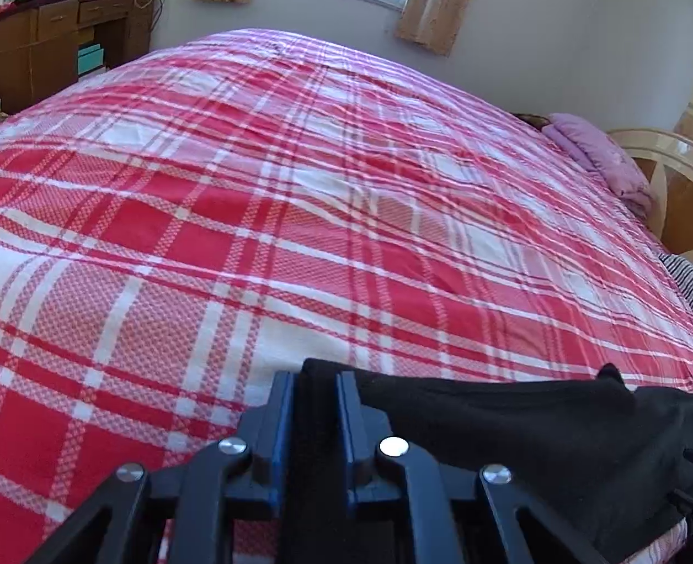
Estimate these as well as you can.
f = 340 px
what's the gap in depth from the spot at <267, 198> to the spot at <273, 157> Answer: 4.5 centimetres
Tell me the distance between the spot at <448, 235> and the spot at <267, 198>. Answer: 15.1 centimetres
Could you estimate how far the spot at <448, 235> is from the camera? Answer: 27.4 centimetres
Can you estimate how far the spot at <377, 483> is from the spot at <479, 72>? Answer: 242.0 centimetres
Identify whichever of the spot at <357, 514> and the spot at <479, 72> lies farther from the camera. Answer: the spot at <479, 72>
What distance separates the spot at <377, 483> from the camera? Answer: 7.1 centimetres
Please tell me the depth of the spot at <184, 494> as seen from the camera. Answer: 5.6 centimetres
